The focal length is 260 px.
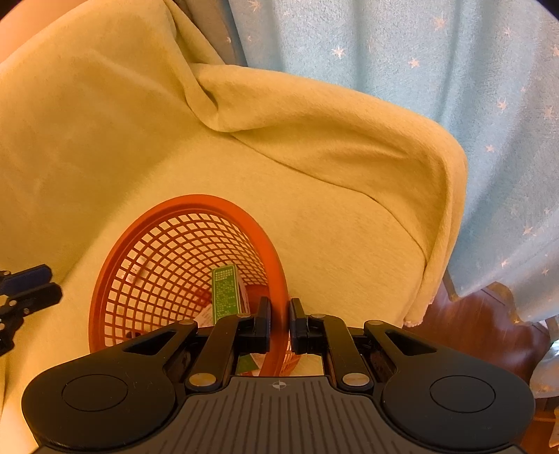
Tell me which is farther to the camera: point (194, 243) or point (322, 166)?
point (322, 166)

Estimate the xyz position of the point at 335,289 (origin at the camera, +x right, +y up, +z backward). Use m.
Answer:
(0.077, -0.060, -0.326)

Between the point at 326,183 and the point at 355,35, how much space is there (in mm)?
255

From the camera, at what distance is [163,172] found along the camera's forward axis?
472 millimetres

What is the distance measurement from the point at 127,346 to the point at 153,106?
1.548ft

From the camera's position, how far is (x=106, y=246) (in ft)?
1.317

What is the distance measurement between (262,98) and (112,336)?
0.367 m

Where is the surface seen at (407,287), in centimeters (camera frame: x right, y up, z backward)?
(18.2, -6.2, -32.2)

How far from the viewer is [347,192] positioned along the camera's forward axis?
0.391 meters

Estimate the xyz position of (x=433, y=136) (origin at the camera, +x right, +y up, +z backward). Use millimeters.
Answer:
(180, 123, -239)

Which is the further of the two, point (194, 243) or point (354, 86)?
point (354, 86)

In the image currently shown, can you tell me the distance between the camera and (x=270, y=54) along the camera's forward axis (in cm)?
39.3

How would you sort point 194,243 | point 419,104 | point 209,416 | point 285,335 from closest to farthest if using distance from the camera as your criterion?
point 209,416
point 285,335
point 194,243
point 419,104

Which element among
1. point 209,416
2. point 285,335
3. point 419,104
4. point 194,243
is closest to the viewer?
point 209,416

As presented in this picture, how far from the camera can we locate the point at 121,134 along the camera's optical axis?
0.375 meters

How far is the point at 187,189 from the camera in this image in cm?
43.9

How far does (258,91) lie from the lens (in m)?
0.348

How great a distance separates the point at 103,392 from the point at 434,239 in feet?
1.255

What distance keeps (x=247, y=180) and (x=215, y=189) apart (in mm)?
58

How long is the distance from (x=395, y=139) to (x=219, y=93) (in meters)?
0.327

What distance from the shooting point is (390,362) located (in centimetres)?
6.2

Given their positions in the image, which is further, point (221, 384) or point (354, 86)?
point (354, 86)

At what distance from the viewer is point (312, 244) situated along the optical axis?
0.357m
